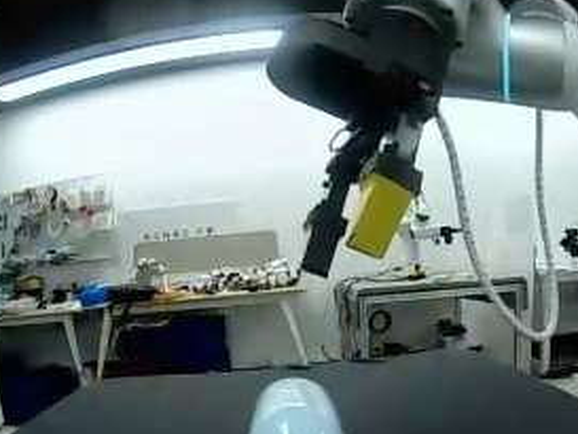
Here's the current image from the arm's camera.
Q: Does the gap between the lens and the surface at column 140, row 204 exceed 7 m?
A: no
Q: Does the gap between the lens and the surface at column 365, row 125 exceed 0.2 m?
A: yes
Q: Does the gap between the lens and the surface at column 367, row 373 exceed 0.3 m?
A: yes
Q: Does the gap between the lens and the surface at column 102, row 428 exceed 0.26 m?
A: yes
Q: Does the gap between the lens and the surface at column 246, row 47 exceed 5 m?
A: no
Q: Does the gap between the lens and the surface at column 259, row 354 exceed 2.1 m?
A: yes
